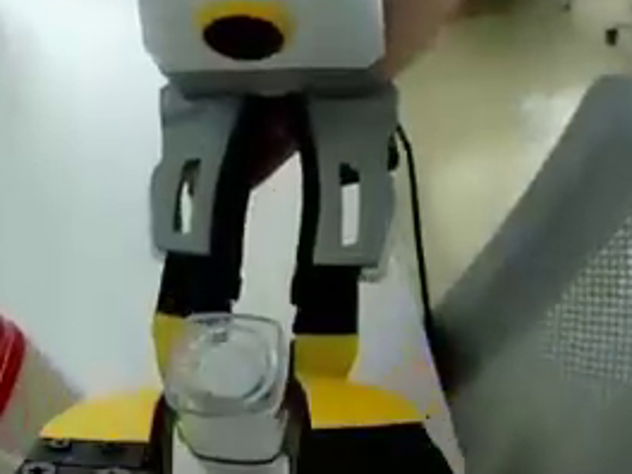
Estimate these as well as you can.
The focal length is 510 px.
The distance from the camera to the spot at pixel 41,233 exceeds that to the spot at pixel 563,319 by 111 mm.
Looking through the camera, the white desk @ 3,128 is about 411 mm away.
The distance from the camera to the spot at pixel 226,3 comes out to 119 mm.
